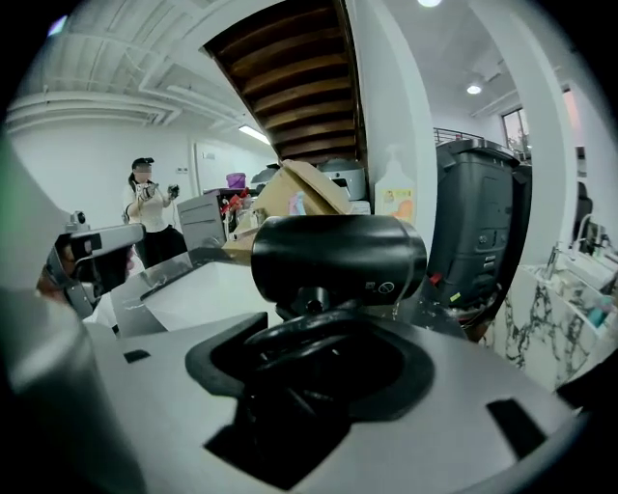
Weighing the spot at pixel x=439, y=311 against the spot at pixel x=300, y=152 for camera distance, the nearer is the spot at pixel x=439, y=311.
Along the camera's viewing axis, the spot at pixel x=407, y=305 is 22.8 cm out.
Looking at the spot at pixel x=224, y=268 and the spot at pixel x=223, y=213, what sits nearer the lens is the spot at pixel x=224, y=268.
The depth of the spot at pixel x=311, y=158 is 229.1 cm.
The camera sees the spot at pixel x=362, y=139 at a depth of 183.7 cm.
